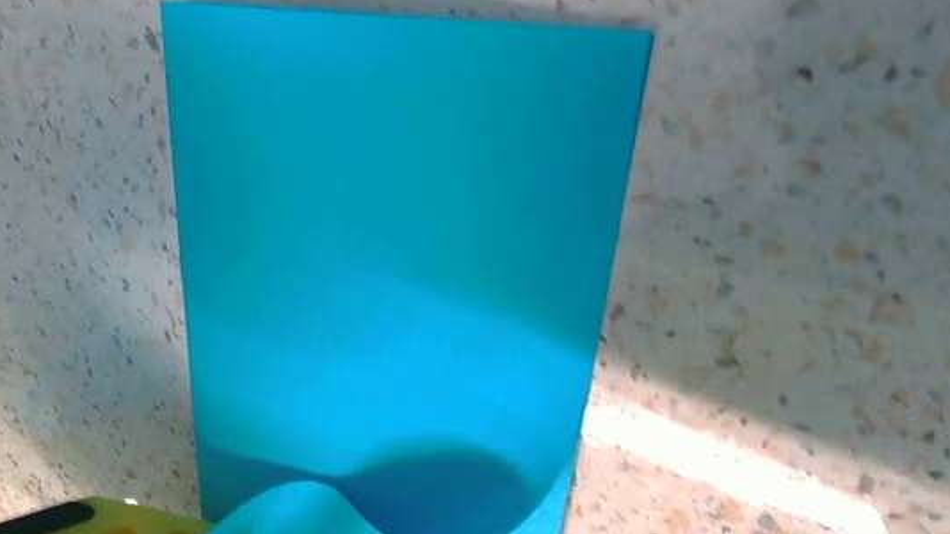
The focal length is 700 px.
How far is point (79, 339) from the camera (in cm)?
19.2
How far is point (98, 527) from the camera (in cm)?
15.8
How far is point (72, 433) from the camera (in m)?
0.21
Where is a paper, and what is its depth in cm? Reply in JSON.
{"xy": [406, 235], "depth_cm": 12.9}
